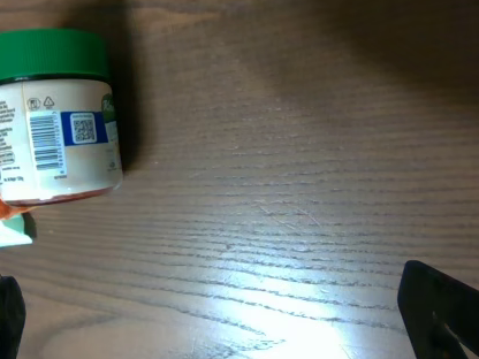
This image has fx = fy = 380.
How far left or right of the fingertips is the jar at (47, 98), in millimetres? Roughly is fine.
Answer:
left by 75 mm
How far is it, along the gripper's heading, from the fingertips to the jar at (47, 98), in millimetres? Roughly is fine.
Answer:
about 104 mm
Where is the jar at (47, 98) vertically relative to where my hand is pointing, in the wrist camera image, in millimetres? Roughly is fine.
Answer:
up by 26 mm
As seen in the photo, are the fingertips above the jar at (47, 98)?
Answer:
no
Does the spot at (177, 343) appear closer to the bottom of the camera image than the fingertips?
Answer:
yes
